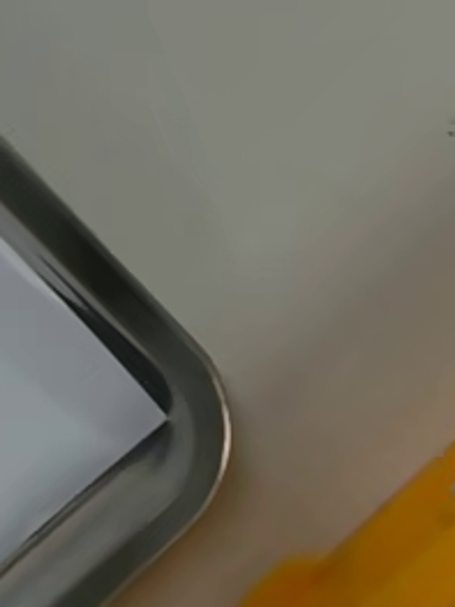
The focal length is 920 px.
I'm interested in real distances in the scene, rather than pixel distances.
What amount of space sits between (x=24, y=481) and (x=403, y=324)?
0.415ft

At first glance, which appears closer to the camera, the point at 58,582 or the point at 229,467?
the point at 58,582

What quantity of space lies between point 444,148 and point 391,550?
12.0 centimetres

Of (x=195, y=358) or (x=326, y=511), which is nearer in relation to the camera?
(x=195, y=358)

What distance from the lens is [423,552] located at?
0.747 feet

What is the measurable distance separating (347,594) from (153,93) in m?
0.152

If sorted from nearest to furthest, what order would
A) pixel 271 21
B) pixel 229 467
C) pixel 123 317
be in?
pixel 123 317
pixel 271 21
pixel 229 467

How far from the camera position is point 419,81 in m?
0.272

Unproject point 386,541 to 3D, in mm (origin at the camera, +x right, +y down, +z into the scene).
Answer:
(47, 71, 269)

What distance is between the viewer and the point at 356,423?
29.1 centimetres

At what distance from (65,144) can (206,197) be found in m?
0.044

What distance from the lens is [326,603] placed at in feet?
0.857

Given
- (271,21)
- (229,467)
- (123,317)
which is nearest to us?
(123,317)

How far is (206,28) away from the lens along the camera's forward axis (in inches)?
10.37

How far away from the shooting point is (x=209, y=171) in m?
0.271

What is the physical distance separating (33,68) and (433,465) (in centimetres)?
17.4

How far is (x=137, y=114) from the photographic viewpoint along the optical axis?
0.266 metres

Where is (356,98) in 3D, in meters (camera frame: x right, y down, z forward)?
(0.039, -0.061, 0.272)

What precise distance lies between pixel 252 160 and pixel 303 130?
18 millimetres

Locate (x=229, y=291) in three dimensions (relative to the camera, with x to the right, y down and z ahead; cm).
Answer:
(0.1, -0.3, 27.9)

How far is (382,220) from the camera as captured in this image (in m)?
0.279

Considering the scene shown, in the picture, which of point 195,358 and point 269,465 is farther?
point 269,465

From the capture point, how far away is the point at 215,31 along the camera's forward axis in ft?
0.866
